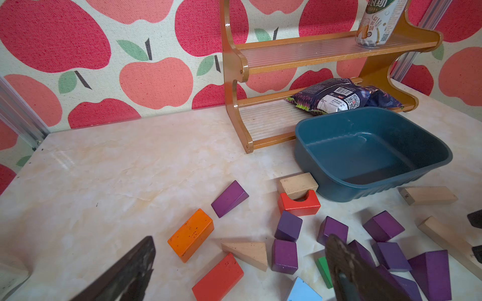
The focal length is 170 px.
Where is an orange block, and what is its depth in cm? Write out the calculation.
Pixel: (188, 238)
Endpoints: (182, 226), (201, 244)
Apparent size = √((201 - 182)² + (244 - 226)²) = 26 px
Real size ≈ 3.6 cm
Distance = focal length · real size / apparent size = 170 · 3.6 / 26 = 23.5 cm
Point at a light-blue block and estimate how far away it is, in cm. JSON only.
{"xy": [300, 289], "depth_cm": 19.1}
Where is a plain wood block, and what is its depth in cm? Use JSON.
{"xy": [250, 252], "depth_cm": 21.8}
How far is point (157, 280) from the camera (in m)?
0.22
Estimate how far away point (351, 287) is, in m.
0.08
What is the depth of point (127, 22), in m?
0.38
